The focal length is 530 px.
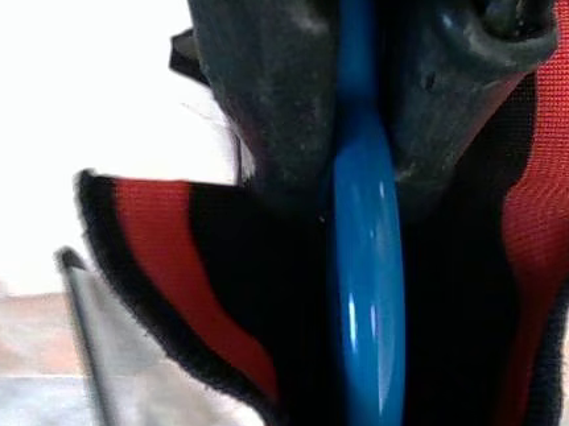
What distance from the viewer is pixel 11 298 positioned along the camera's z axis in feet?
2.53

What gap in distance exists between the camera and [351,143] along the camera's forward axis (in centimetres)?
6.7

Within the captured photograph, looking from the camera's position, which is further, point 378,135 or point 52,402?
point 52,402

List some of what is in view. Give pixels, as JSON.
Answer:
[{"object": "blue hanger", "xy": [370, 265]}]

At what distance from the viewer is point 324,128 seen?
6.6cm

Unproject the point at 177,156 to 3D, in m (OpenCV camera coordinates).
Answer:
(-0.139, -0.075, 0.717)

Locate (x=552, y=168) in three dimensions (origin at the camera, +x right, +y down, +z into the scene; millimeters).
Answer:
(42, -7, 80)

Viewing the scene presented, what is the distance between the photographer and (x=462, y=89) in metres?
0.06

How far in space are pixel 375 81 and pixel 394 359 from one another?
0.04 metres

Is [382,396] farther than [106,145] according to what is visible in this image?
No

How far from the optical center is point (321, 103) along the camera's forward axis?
6.2 cm

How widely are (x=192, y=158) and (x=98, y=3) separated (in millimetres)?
209

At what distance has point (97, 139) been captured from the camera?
2.314ft

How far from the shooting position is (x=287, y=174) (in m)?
0.07

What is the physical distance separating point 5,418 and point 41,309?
20.7 cm

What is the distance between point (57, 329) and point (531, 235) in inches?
32.25

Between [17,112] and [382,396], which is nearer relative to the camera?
[382,396]

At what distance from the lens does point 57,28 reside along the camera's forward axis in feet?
2.17
